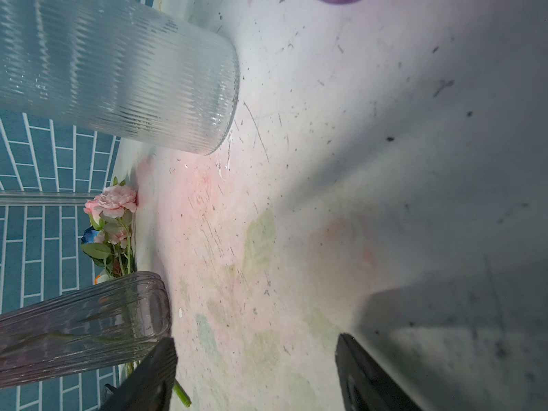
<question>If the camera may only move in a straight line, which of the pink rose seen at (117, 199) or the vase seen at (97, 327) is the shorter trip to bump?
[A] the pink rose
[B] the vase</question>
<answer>B</answer>
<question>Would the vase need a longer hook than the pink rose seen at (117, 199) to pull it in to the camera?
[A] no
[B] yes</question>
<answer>A</answer>
